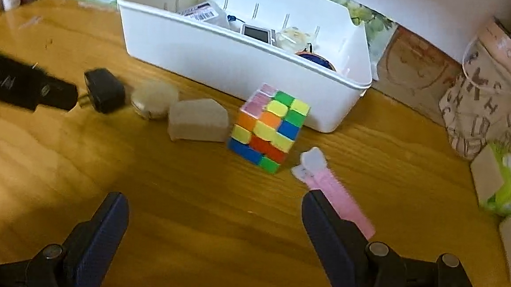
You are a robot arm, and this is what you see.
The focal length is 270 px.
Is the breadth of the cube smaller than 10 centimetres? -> Yes.
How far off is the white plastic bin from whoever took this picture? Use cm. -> 29.0 centimetres.
